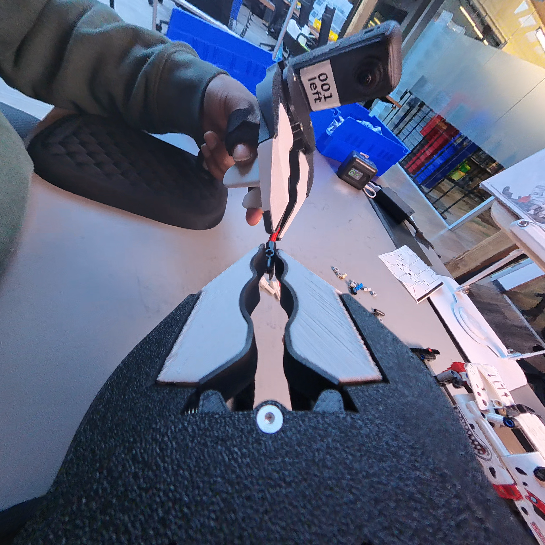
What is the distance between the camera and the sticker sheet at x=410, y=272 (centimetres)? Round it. 44 cm or so.
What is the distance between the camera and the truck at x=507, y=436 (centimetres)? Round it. 20 cm or so.
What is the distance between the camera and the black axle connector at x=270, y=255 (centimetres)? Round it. 14 cm or so.
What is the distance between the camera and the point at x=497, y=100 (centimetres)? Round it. 333 cm or so.
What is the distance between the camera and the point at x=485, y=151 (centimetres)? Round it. 341 cm or so.
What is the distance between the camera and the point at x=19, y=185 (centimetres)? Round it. 19 cm or so.
